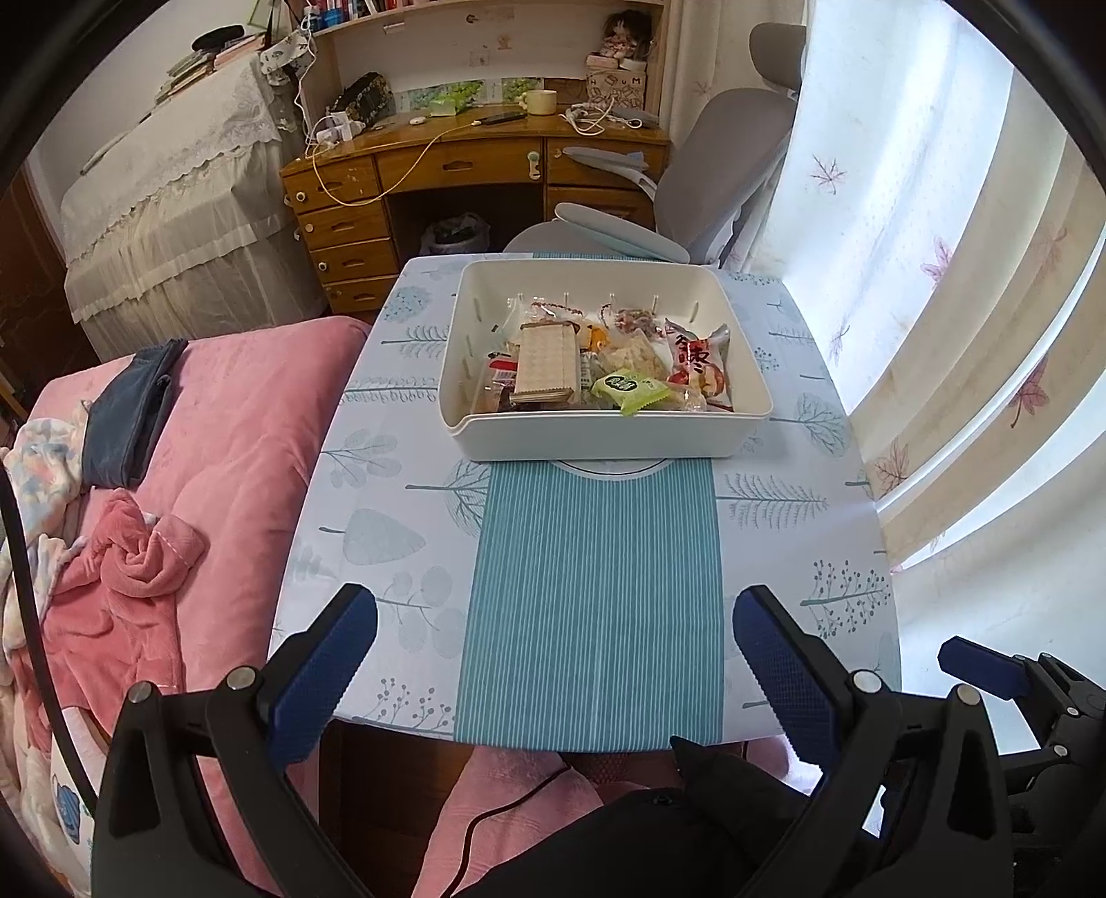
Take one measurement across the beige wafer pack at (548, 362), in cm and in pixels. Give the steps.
Physical span: about 5.8 cm
Edge pixels: (518, 362), (580, 362)
Span in the image = 580 - 518 = 62 px
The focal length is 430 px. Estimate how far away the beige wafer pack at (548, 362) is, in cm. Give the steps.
Depth = focal length * physical span / span in the image = 430 * 5.8 / 62 = 40.2 cm
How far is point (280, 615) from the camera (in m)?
0.338
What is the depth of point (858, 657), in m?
0.322
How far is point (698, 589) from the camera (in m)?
0.368
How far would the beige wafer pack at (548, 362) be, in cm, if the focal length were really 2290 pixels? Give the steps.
Depth = focal length * physical span / span in the image = 2290 * 5.8 / 62 = 214.2 cm
